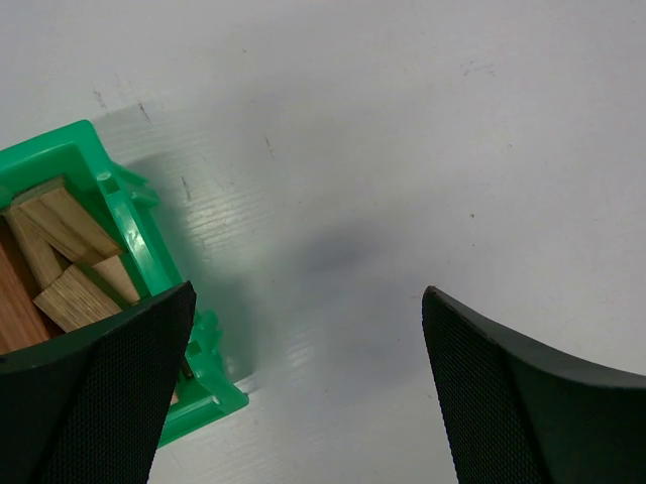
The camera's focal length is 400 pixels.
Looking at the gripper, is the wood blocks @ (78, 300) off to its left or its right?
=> Left.
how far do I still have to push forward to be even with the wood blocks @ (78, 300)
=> 30 mm.
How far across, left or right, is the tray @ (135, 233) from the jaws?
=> Left by 89 mm.
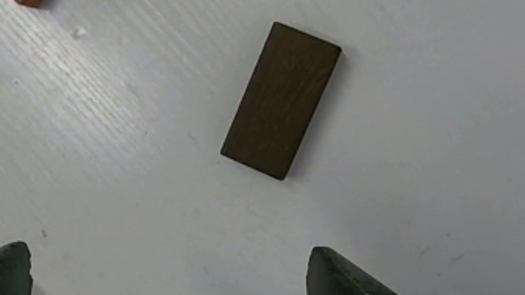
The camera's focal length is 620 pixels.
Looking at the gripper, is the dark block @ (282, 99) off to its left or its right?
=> Right.
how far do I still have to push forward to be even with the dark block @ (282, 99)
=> 107 mm.
